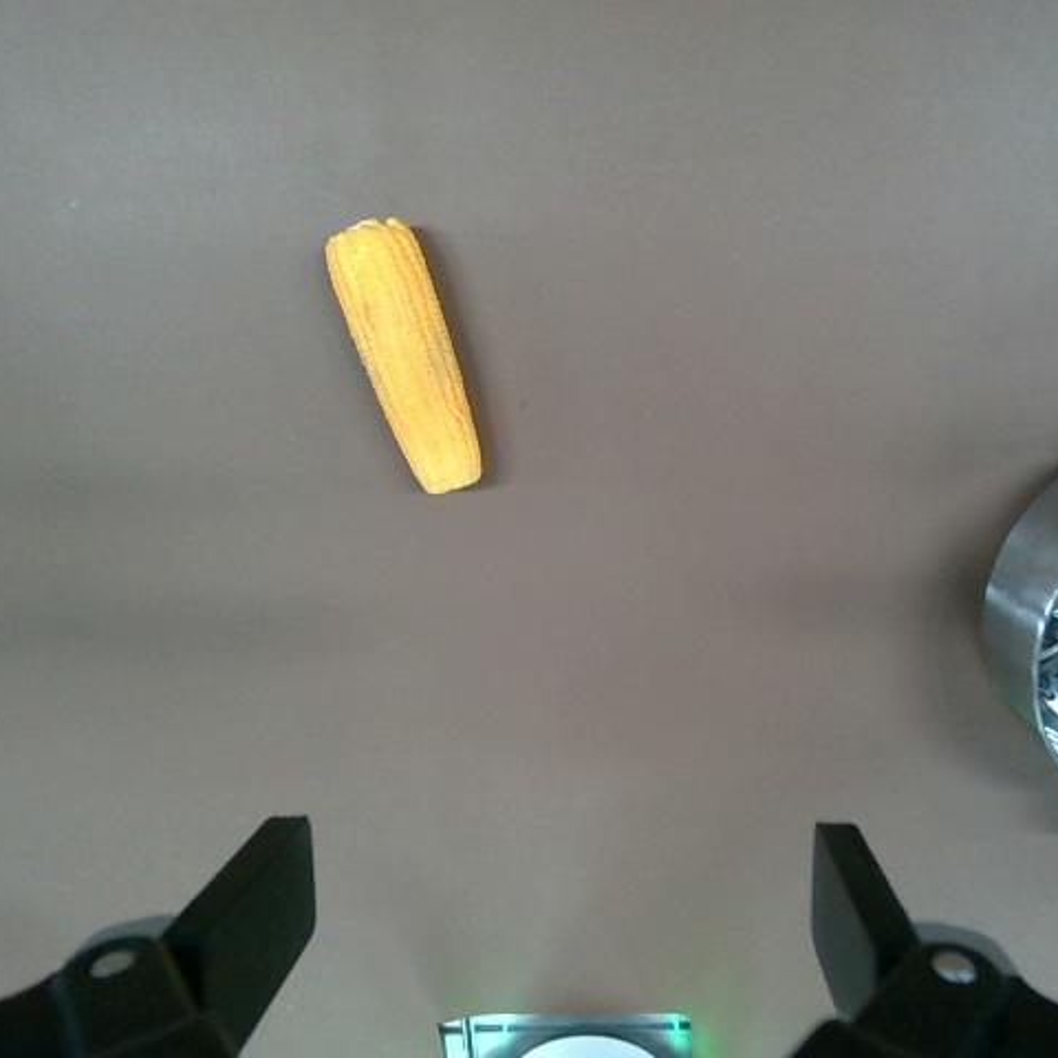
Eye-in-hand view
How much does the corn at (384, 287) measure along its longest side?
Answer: 151 millimetres
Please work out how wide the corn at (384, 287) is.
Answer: 49 millimetres
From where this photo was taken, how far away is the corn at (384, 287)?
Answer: 453 millimetres
